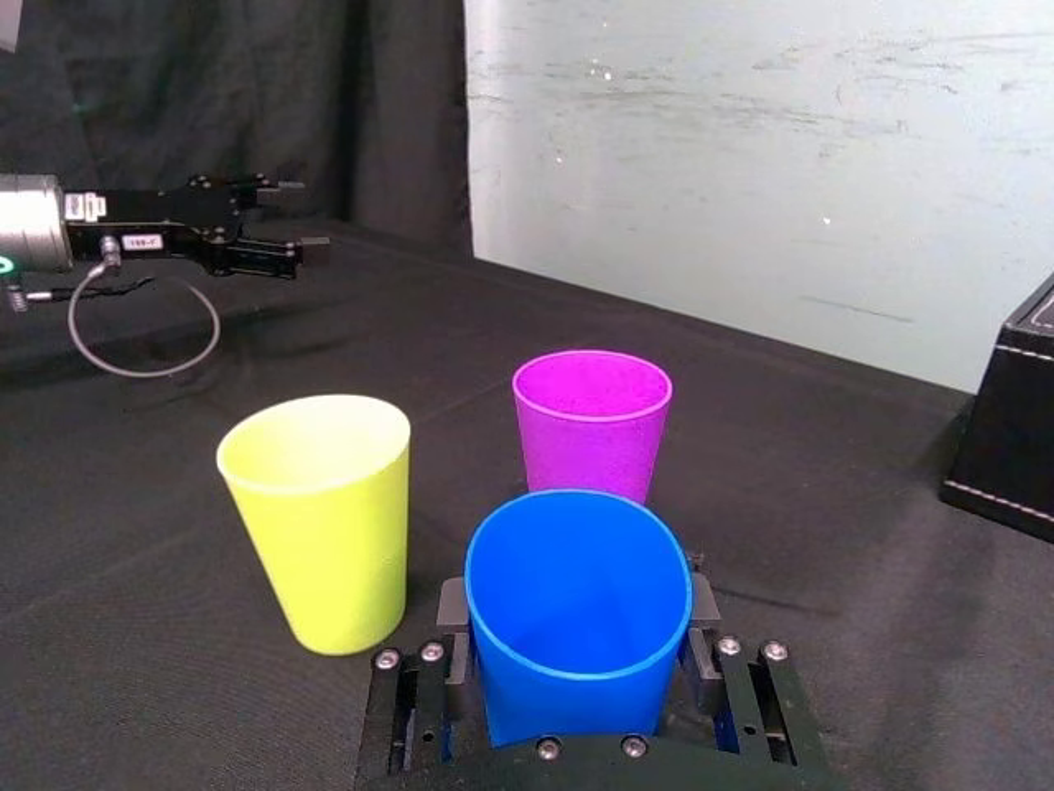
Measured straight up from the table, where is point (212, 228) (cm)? 10.2 centimetres
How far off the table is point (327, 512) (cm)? 7.3 centimetres
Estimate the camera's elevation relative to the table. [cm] 19.6 centimetres
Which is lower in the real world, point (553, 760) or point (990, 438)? point (990, 438)
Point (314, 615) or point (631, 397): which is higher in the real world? point (631, 397)
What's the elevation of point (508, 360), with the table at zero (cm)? 0.0 centimetres
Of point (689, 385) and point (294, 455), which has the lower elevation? point (689, 385)
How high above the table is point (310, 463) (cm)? 5.8 centimetres
